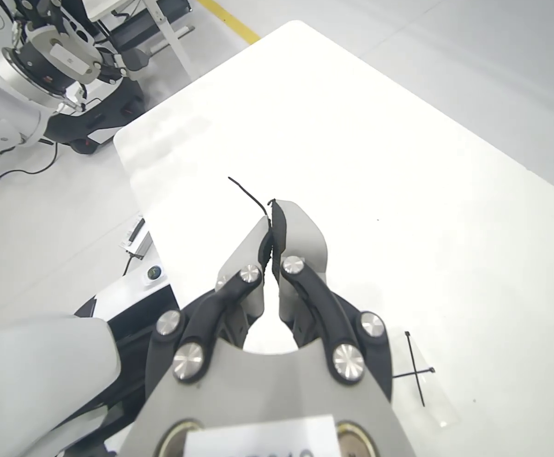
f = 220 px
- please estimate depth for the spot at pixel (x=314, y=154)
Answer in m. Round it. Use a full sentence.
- Along the camera's viewing axis, the spot at pixel (x=314, y=154) is 0.40 m out.
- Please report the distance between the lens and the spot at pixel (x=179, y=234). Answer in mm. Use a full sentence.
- The range from the camera to the spot at pixel (x=179, y=234) is 403 mm.
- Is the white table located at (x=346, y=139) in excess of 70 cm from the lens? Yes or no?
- no
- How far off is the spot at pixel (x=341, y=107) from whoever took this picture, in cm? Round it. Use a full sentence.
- The camera is separated from the spot at pixel (x=341, y=107) by 41 cm.
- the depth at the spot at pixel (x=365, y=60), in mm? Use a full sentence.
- The spot at pixel (x=365, y=60) is at a depth of 1203 mm.
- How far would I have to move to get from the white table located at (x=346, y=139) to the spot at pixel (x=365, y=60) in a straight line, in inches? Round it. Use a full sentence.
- The distance separating the white table located at (x=346, y=139) and the spot at pixel (x=365, y=60) is roughly 49 in.
